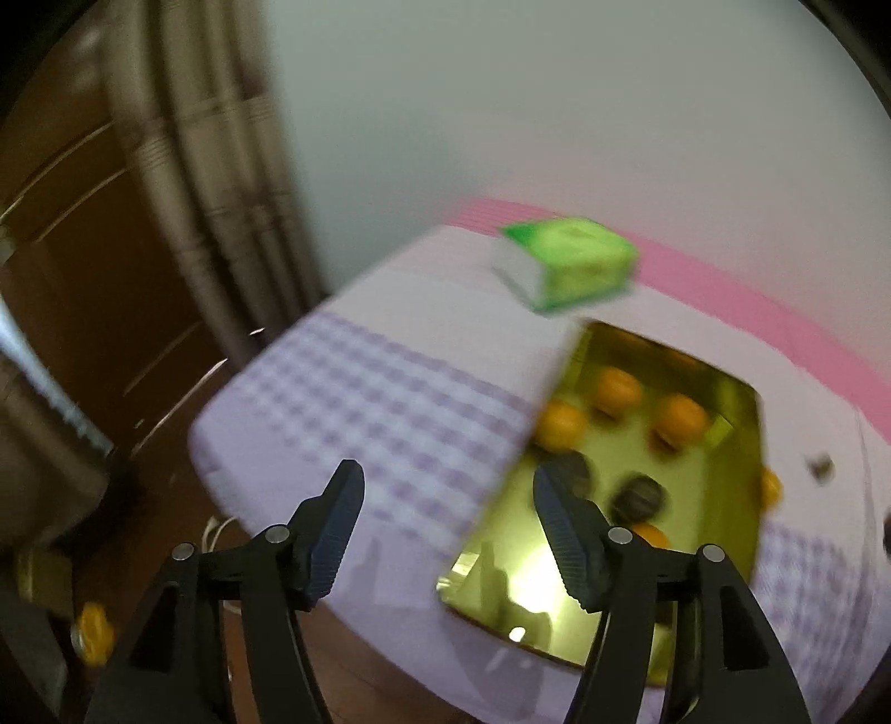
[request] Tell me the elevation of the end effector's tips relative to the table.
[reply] approx. 10.0 centimetres
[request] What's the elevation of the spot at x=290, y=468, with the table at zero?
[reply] approx. 0.0 centimetres
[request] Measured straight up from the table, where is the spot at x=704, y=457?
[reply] approx. 0.0 centimetres
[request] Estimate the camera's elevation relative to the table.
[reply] approx. 22.1 centimetres
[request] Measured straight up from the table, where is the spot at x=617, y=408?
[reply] approx. 1.7 centimetres
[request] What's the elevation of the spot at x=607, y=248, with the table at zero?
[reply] approx. 5.9 centimetres
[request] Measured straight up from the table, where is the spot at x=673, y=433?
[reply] approx. 2.1 centimetres
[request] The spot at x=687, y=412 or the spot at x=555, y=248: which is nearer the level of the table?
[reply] the spot at x=687, y=412
